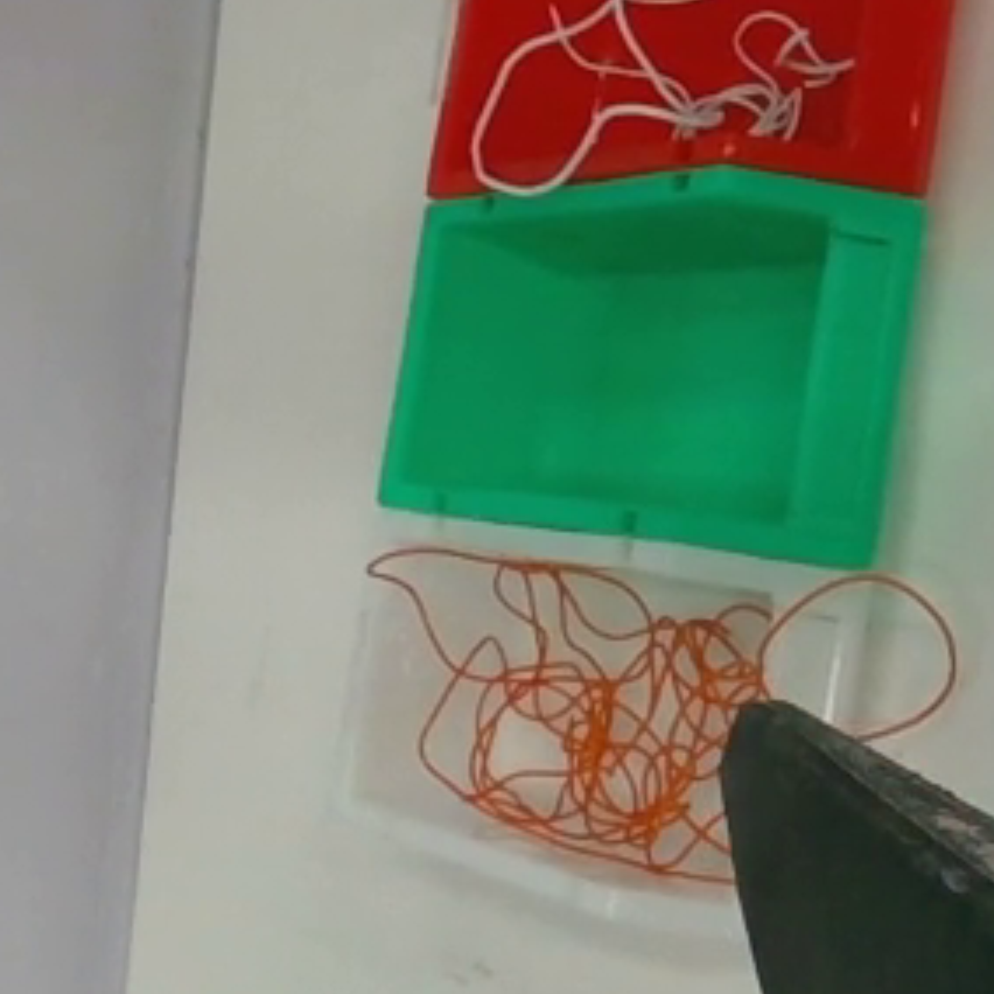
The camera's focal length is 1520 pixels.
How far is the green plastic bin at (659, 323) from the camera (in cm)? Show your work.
Real size ≈ 18.2 cm
Edges: (412, 319), (902, 382)
Size in the image = √((902 − 412)² + (382 − 319)²) = 494 px
Distance = focal length × real size / size in the image = 1520 × 18.2 / 494 = 56.0 cm
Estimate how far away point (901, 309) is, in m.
0.48
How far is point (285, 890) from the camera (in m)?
0.72
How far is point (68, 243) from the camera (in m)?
0.83
